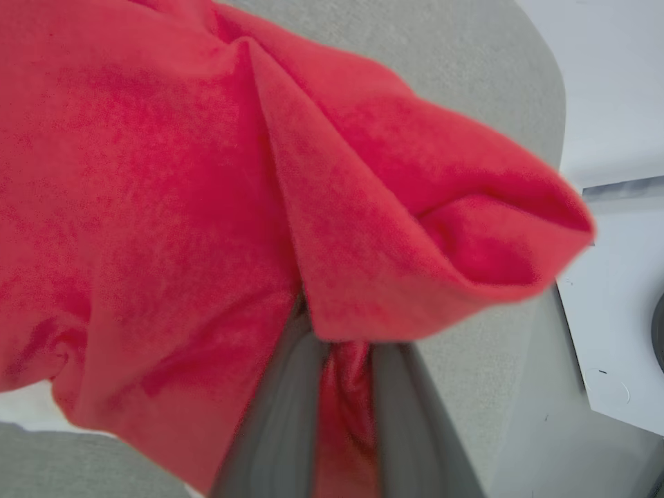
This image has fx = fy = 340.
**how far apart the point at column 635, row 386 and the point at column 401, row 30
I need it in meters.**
1.000 meters.

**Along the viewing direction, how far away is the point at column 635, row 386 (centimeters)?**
76.8 centimeters.

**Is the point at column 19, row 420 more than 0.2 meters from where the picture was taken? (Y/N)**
N.

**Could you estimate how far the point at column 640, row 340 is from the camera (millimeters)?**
765 millimeters.

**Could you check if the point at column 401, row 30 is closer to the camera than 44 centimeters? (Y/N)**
Y.

